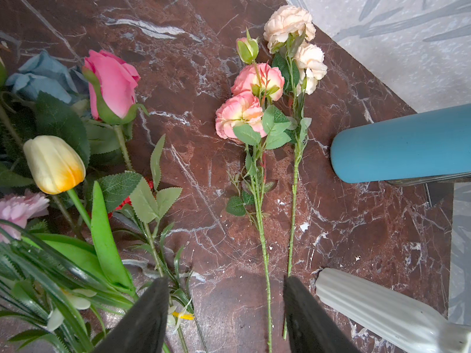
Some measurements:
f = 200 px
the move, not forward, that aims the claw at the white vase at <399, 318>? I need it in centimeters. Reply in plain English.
Translate 21.3 cm to the right and 16.8 cm down.
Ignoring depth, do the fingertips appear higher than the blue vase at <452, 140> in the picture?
No.
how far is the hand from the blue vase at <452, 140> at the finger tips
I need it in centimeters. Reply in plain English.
32.4 cm, roughly.
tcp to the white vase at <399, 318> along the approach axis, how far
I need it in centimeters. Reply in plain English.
Approx. 8.0 cm.
